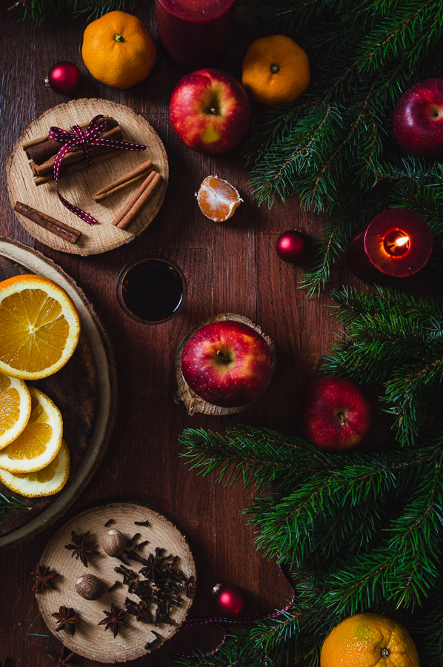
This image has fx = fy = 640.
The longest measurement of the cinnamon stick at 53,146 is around 0.083 m.
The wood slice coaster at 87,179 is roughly 0.141 m across.
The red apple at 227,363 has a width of 0.073 m.
